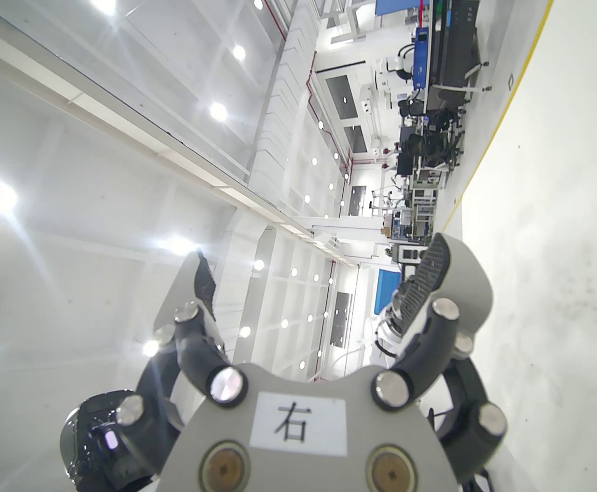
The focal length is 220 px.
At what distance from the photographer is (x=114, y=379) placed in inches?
111.66

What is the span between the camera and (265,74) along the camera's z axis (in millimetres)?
4618

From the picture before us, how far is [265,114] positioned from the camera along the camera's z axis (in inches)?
179.53

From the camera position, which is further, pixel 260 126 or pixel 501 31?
pixel 260 126

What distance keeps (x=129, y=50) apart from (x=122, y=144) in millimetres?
1120

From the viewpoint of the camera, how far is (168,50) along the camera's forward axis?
282.1 centimetres

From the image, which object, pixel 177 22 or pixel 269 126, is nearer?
pixel 177 22

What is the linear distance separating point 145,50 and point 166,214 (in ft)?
6.944

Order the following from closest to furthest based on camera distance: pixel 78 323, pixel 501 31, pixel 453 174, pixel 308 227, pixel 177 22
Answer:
1. pixel 501 31
2. pixel 78 323
3. pixel 177 22
4. pixel 453 174
5. pixel 308 227

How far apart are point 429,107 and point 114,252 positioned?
4989mm

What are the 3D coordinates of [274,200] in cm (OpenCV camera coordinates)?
(-54.2, -71.9, 466.2)

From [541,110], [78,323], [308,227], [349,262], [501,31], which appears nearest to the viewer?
[541,110]

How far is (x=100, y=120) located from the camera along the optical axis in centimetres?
210.4

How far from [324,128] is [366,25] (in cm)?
251.9

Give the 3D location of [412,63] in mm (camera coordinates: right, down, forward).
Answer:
(1649, -2556, 3186)

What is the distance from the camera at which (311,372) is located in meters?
6.100

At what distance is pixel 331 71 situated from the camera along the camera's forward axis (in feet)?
19.484

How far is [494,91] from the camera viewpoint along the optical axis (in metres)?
2.256

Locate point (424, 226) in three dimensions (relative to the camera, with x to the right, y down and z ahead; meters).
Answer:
(3.285, -0.218, 5.879)

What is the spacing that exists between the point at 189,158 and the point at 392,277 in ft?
9.113

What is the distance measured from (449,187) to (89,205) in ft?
19.725

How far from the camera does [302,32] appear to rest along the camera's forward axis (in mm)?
4899

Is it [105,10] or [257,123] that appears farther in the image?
[257,123]
